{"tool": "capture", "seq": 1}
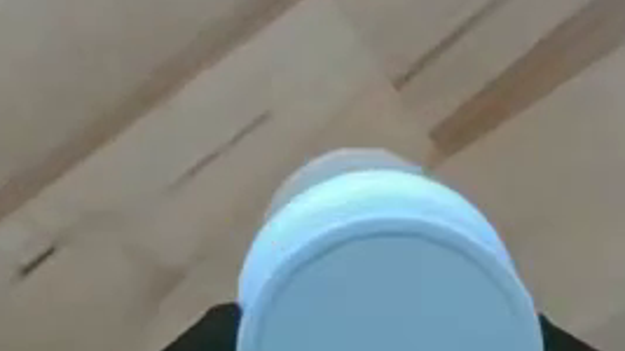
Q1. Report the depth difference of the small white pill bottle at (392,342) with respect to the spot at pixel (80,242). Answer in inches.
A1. -3.3 inches.

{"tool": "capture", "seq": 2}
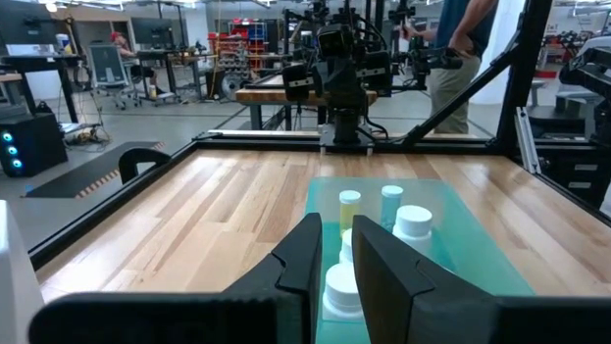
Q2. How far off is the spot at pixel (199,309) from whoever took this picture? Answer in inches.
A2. About 1.4 inches from the camera.

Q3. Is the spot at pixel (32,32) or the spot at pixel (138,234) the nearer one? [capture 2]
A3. The nearer one is the spot at pixel (138,234).

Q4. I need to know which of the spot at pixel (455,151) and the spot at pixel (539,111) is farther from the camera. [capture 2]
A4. The spot at pixel (539,111) is the farther one.

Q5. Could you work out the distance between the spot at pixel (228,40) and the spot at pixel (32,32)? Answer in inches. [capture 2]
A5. About 83.5 inches.

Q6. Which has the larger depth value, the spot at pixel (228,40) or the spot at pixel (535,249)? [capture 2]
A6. The spot at pixel (228,40), by depth.

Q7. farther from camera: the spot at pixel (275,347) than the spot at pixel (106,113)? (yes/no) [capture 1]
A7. No

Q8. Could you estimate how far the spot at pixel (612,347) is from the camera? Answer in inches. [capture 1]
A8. 5.9 inches or so.

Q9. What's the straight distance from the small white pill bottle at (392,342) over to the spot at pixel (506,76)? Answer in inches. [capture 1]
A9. ~3.2 inches

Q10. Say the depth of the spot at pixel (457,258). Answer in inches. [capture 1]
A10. The depth is 3.3 inches.

